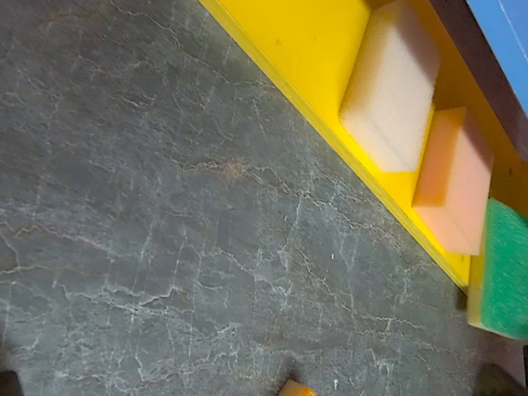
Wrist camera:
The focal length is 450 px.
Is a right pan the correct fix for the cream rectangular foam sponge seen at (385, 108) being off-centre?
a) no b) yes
b
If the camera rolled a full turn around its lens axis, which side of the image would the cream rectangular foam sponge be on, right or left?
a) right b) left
a
